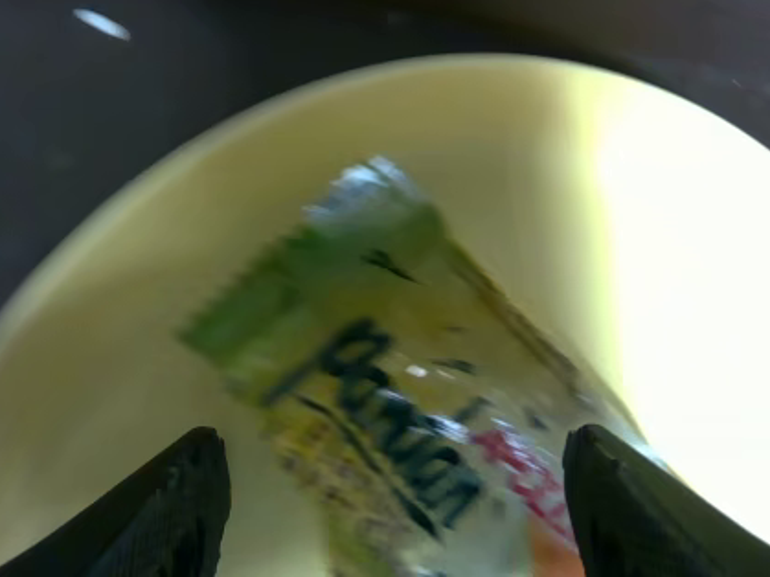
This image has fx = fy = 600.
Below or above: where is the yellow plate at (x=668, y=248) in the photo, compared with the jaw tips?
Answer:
Above.
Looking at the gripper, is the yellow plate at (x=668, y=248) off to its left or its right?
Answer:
Right.
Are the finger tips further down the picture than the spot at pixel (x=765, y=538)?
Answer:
No.
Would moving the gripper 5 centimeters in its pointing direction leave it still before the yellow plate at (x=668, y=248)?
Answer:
No.
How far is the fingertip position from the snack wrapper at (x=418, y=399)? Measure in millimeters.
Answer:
12 millimeters.
